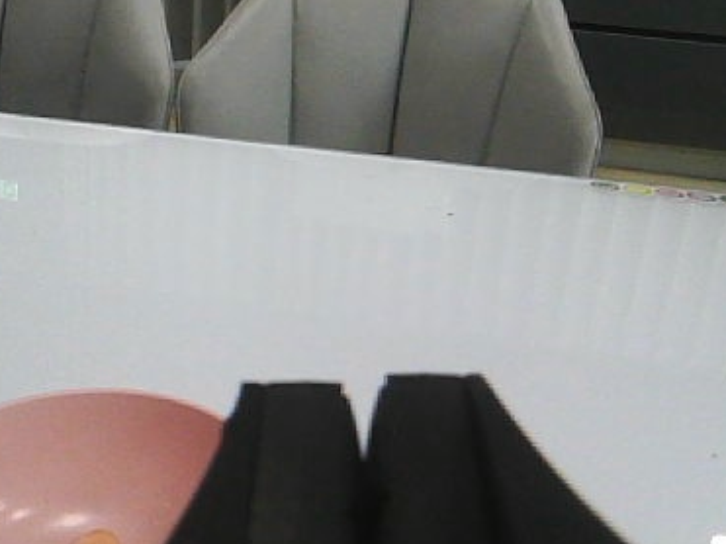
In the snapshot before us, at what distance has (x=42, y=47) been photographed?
116.9cm

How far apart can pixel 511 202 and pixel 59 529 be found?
519 mm

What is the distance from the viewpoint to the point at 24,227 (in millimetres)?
669

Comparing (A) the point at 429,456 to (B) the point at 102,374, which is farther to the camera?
(B) the point at 102,374

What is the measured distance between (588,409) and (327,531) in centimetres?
46.0

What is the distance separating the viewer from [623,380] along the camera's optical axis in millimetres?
560

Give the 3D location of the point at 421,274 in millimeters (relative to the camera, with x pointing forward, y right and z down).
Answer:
(661, 40, 2)

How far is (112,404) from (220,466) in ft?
0.997

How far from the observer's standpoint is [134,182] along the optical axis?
766mm

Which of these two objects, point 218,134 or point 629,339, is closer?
point 629,339

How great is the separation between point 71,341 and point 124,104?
618 mm

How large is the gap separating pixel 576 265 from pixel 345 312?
0.198m

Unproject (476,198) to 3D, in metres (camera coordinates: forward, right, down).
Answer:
(0.807, 0.095, -0.062)

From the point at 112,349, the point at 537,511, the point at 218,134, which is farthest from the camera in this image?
the point at 218,134

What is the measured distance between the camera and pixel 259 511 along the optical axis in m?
0.090

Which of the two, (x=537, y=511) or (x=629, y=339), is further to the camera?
(x=629, y=339)

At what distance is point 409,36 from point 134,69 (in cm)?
33.4

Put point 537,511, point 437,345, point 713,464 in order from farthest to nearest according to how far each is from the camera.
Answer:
point 437,345 → point 713,464 → point 537,511

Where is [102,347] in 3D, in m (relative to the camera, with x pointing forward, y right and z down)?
(0.535, -0.144, 0.041)

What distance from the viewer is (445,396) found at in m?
0.113

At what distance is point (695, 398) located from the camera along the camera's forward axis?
1.812 feet

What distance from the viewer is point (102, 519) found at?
1.264 feet

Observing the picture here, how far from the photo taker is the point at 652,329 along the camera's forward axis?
623 mm
